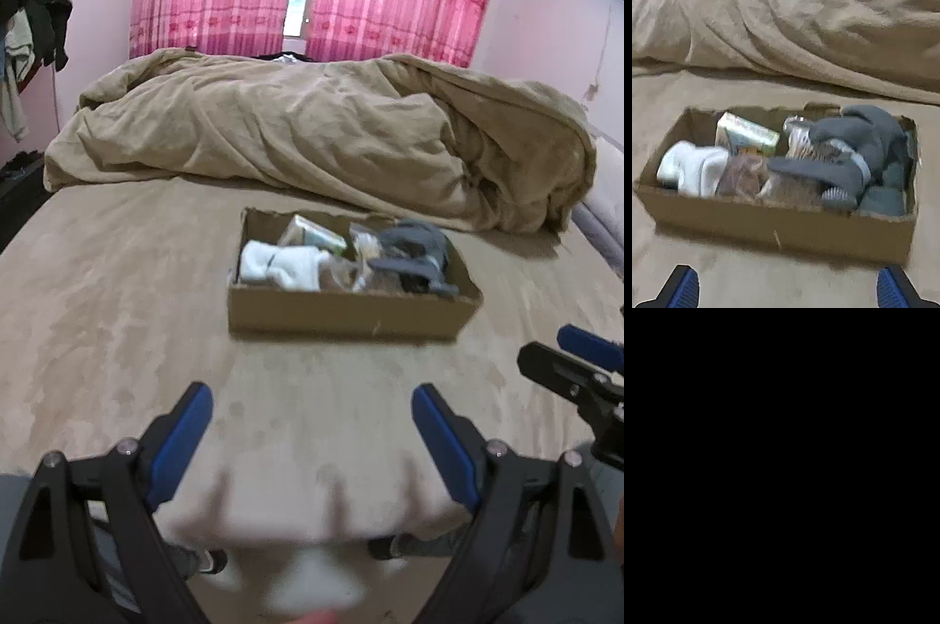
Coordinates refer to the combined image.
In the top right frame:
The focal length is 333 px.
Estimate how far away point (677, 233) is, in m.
0.32
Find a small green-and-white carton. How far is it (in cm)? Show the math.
Pixel: (746, 136)
Edge pixels: (716, 127), (776, 149)
Span in pixels = √((776 - 716)² + (149 - 127)²) = 64 px
True span ≈ 6.6 cm
Depth = focal length × true span / span in pixels = 333 × 6.6 / 64 = 34.3 cm
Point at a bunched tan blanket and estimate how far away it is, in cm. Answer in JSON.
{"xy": [900, 6], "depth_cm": 35.2}
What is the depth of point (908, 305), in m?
0.09
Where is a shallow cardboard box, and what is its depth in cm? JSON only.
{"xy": [771, 225], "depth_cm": 26.4}
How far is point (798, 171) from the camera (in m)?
0.27
